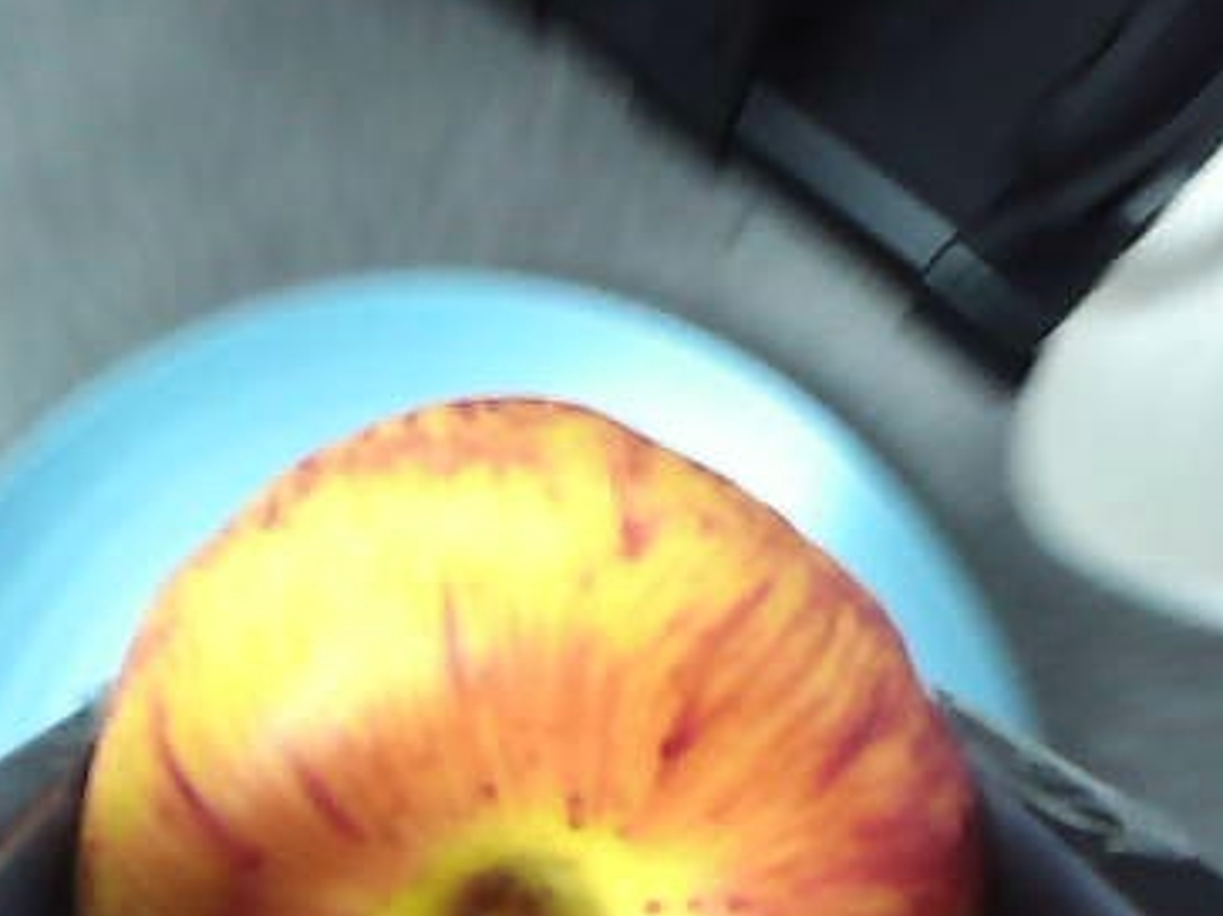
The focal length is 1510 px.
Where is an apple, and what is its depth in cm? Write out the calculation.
Position in the image: (523, 793)
Edge pixels: (82, 828), (975, 828)
Apparent size = 975 - 82 = 893 px
Real size ≈ 6.3 cm
Distance from the camera = focal length * real size / apparent size = 1510 * 6.3 / 893 = 10.7 cm
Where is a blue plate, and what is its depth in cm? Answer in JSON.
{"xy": [8, 624], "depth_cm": 27.1}
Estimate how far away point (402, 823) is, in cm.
9.7
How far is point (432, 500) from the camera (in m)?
0.104
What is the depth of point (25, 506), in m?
0.270
